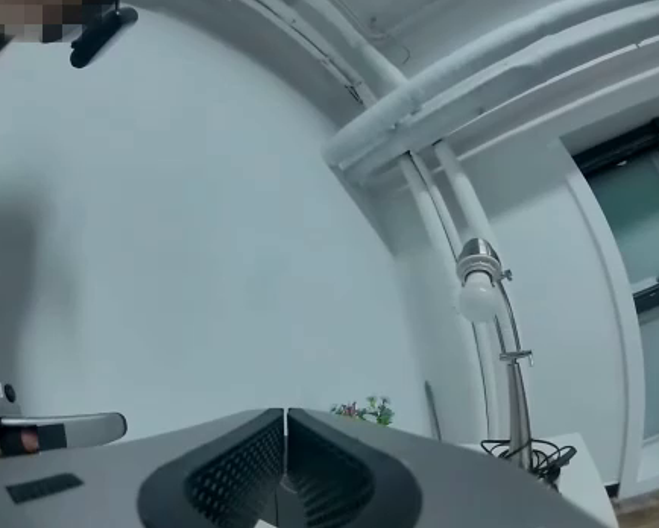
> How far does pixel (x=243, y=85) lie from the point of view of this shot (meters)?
approx. 0.893 m
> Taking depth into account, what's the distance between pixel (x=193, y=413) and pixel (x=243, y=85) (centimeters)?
approx. 125.9 cm
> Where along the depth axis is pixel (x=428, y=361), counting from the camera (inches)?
approx. 47.5 in
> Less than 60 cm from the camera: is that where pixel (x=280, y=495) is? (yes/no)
yes
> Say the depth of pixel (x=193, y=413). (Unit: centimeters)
approx. 31.3 cm
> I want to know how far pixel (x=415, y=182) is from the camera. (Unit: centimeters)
approx. 119.0 cm
